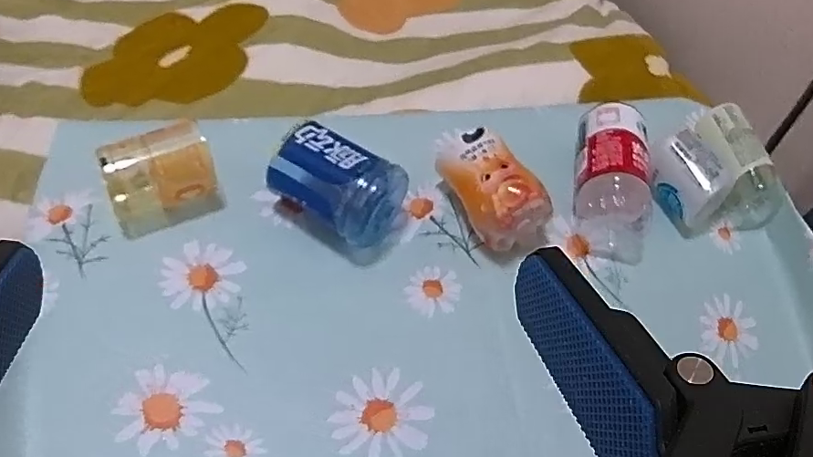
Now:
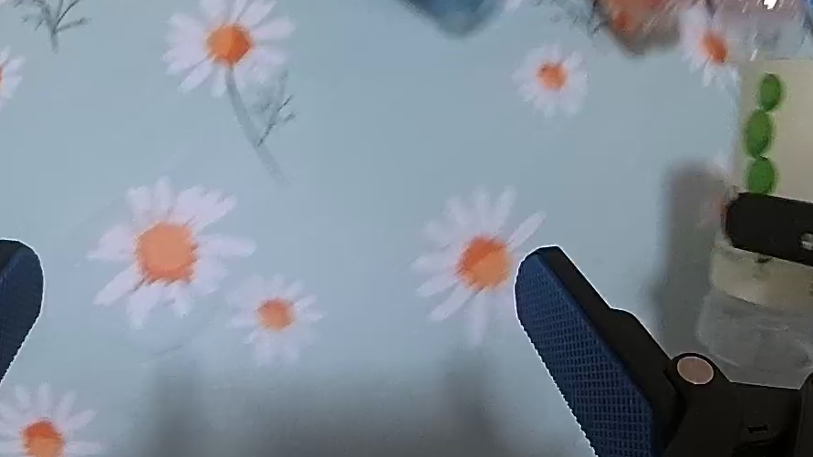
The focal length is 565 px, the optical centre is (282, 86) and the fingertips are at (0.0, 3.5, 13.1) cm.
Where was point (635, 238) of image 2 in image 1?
[493, 394]
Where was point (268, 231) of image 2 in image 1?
[231, 398]
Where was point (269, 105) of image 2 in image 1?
[230, 319]
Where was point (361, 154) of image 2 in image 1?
[293, 349]
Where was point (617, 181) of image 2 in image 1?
[481, 356]
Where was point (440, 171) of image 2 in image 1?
[347, 356]
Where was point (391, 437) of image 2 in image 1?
out of view
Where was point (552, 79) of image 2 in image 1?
[433, 290]
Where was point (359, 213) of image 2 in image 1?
[291, 387]
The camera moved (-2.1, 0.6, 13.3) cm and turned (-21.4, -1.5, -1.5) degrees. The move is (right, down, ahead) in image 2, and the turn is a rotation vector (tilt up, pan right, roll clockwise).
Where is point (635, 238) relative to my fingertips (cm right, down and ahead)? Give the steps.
Same point in image 1: (493, 394)
Lens distortion: too large to triangulate
Depth ≈ 21.9 cm
Right of the camera ≈ 16.5 cm
Down from the camera ≈ 7.1 cm
Offset = (right, down, depth) − fingertips = (16.5, 7.1, 21.9) − (0.0, 3.5, 13.1) = (16.5, 3.6, 8.8) cm
Would the fingertips close on that exact spot? no
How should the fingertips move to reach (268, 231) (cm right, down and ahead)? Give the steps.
Same point in image 1: (231, 398)
Lens distortion: too large to triangulate
Depth ≈ 22.9 cm
Right of the camera = (x − centre x) × depth / focal length = (268 − 282) × 22.9 / 565 = -0.6 cm
Down from the camera = (y − centre y) × depth / focal length = (231 − 86) × 22.9 / 565 = 5.9 cm
Offset = (right, down, depth) − fingertips = (-0.6, 5.9, 22.9) − (0.0, 3.5, 13.1) = (-0.6, 2.4, 9.8) cm
Would the fingertips close on that exact spot? no
